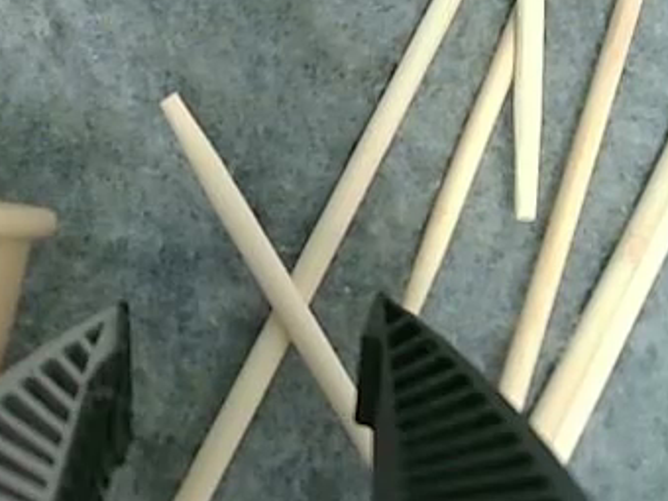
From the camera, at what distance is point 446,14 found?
180 millimetres

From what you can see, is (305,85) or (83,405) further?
(305,85)

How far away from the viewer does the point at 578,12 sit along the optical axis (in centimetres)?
19.4

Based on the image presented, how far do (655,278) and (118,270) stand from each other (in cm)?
10.9

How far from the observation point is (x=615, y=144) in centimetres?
19.3

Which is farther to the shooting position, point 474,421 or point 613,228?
point 613,228

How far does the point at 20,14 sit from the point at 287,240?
0.063m

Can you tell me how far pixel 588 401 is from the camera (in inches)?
7.27

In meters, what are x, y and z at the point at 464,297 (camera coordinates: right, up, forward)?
(0.025, -0.009, 0.179)

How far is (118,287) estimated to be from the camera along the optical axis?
0.156 m

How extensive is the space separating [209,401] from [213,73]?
6.0 cm

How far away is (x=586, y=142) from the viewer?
0.622 ft

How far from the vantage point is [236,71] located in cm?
16.6

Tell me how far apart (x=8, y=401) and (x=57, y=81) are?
71 millimetres

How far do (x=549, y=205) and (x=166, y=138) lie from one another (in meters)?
0.079

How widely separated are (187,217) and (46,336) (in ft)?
0.107

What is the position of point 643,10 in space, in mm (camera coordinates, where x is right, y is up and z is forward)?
(65, 51, 198)

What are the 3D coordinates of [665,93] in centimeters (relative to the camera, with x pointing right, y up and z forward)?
(6.9, 3.3, 19.7)

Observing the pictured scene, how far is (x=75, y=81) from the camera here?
0.154 meters

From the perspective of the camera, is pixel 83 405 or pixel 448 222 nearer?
pixel 83 405

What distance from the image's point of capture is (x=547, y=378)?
0.608ft
